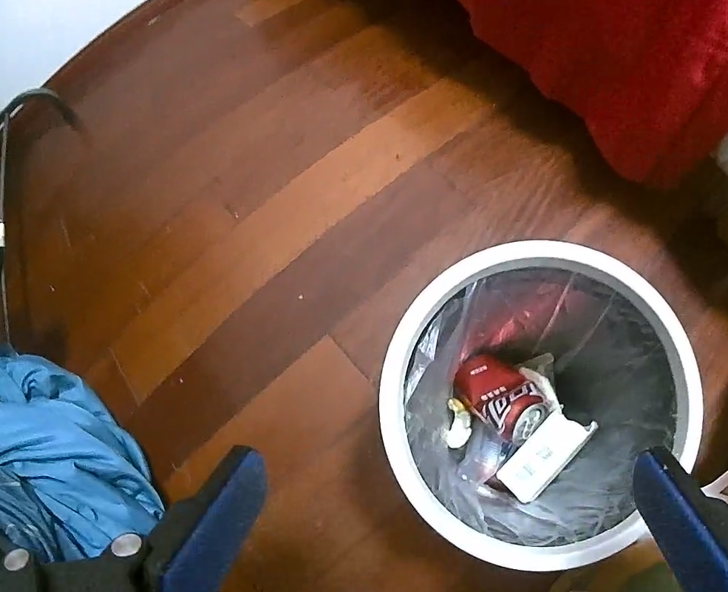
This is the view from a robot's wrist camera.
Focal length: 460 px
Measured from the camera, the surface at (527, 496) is 40.6 cm away.
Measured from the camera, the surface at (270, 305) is 64.4 cm away.
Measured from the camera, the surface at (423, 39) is 80.4 cm away.
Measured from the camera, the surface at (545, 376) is 48.0 cm away.
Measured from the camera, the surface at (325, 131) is 74.6 cm away.
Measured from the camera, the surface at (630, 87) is 46.1 cm away.
